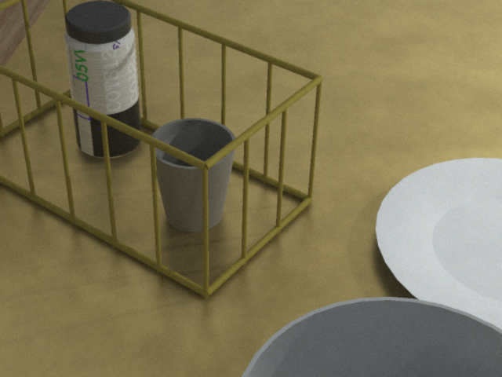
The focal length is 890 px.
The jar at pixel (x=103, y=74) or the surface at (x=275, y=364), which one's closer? surface at (x=275, y=364)
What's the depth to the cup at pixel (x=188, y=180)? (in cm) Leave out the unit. 75
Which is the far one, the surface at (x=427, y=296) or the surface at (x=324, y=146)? surface at (x=324, y=146)
